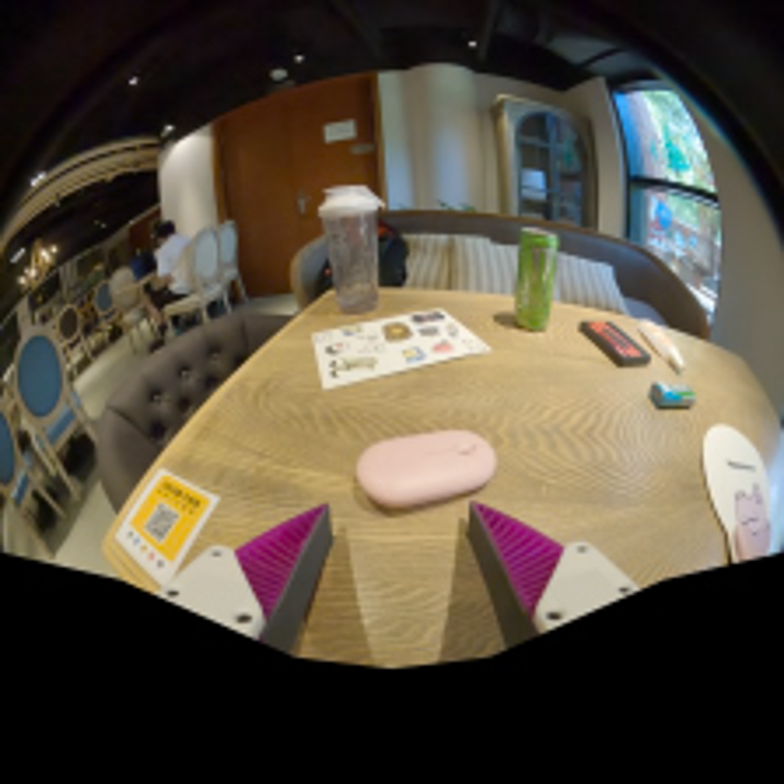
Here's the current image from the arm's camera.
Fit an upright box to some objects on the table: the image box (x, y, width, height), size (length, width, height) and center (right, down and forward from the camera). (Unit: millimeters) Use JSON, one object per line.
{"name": "pink oval case", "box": [357, 430, 140, 78], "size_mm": [101, 53, 19], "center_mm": [27, 60, 225]}

